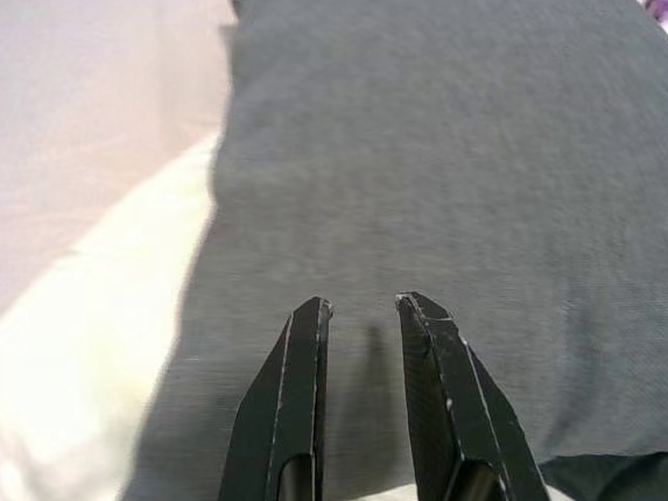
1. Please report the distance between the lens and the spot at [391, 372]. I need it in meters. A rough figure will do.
0.14 m
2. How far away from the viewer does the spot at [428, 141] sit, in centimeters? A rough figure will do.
17 cm
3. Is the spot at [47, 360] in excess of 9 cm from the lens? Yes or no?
yes
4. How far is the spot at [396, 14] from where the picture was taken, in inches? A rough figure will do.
9 in
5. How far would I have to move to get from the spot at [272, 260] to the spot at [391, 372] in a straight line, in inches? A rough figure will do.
2 in
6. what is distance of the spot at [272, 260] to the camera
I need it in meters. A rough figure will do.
0.16 m
